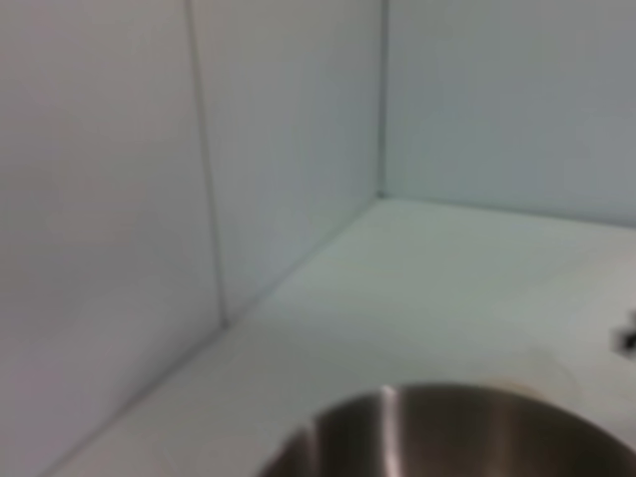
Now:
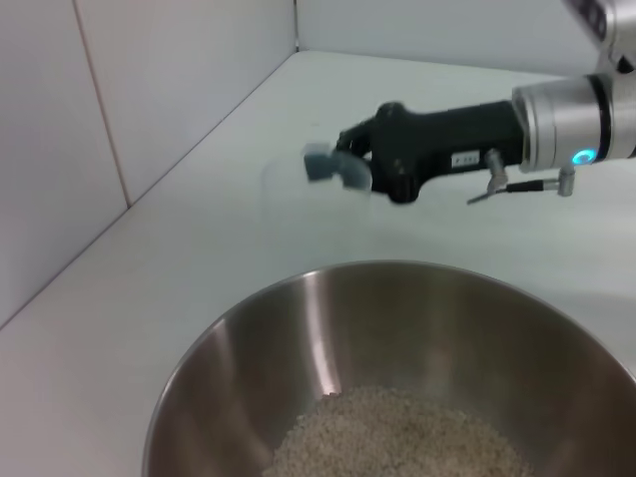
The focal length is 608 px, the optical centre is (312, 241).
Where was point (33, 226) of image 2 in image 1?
[148, 334]
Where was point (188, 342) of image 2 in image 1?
[271, 449]
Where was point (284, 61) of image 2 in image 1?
[369, 204]
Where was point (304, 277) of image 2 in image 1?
[383, 391]
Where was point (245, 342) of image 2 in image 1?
[328, 446]
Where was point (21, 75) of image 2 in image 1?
[159, 208]
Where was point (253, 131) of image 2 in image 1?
[338, 264]
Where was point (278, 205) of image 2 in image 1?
[359, 331]
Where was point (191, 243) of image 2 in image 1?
[278, 359]
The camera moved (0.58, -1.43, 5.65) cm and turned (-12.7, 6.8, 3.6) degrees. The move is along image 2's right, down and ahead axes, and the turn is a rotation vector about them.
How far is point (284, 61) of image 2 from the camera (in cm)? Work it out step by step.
In image 1: (369, 204)
Lens distortion: small
With the camera's turn undone = (369, 204) rotated by (12.7, -6.8, -3.6) degrees = (290, 64)
Shift in x = 290 - 284 = 6 px, too small to triangulate
Estimated depth: about 81.1 cm
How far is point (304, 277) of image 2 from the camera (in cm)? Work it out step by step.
In image 1: (383, 391)
Lens distortion: small
With the camera's turn undone = (383, 391) rotated by (12.7, -6.8, -3.6) degrees = (314, 250)
Shift in y = 250 - 277 = -27 px
Pixels from centre = 250 - 241 = 9 px
Depth = (focal length * move down - pixels from centre * move ahead) / shift = (608 * (-1.43) - 9 * 5.65) / (-27) = (-869.44 - 50.85) / (-27) = -920.29 / (-27) = 34.1 cm
